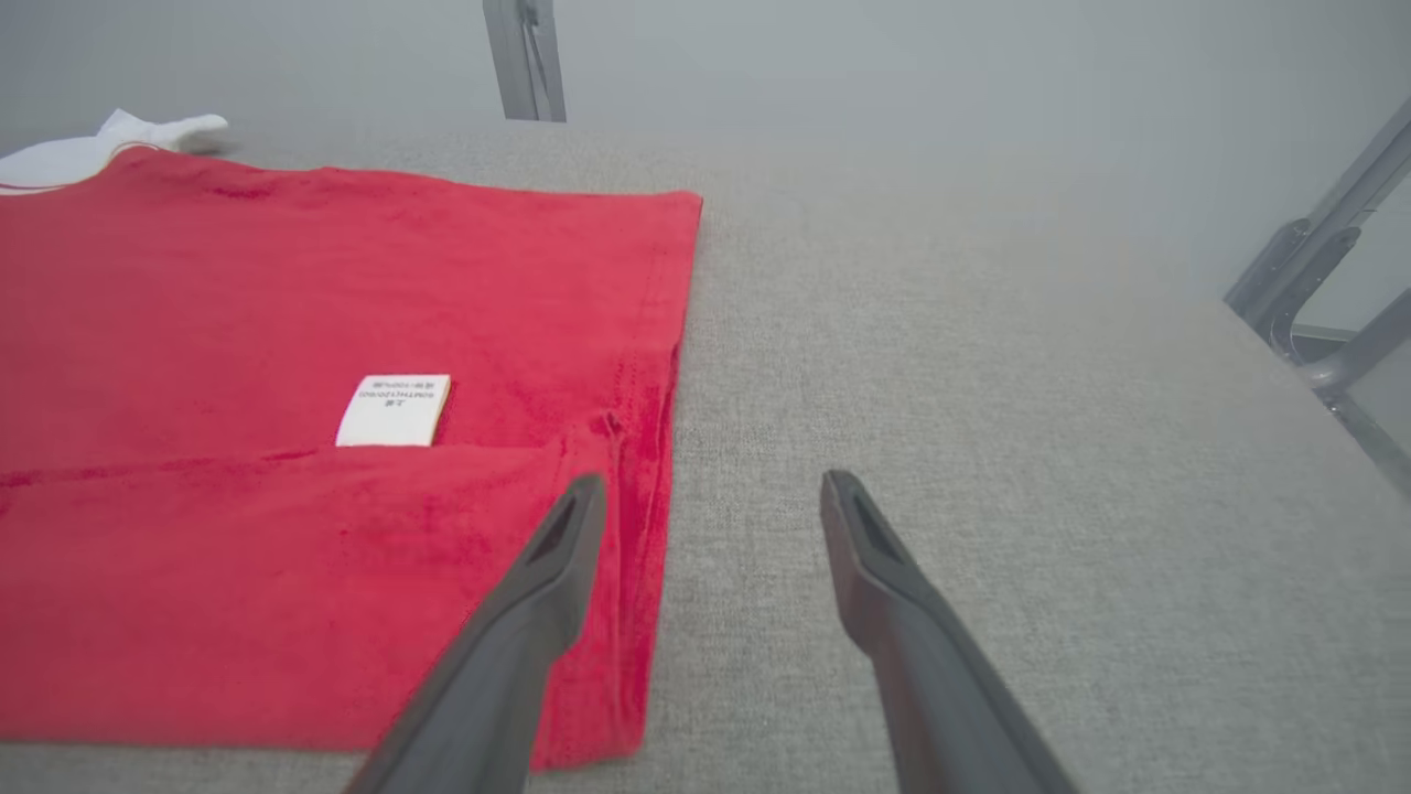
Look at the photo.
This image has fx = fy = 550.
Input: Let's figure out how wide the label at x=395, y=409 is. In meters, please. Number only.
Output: 0.028
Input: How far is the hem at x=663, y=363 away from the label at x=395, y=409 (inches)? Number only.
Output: 3.2
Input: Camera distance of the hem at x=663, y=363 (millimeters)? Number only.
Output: 183
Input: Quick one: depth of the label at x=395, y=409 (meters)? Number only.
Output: 0.161
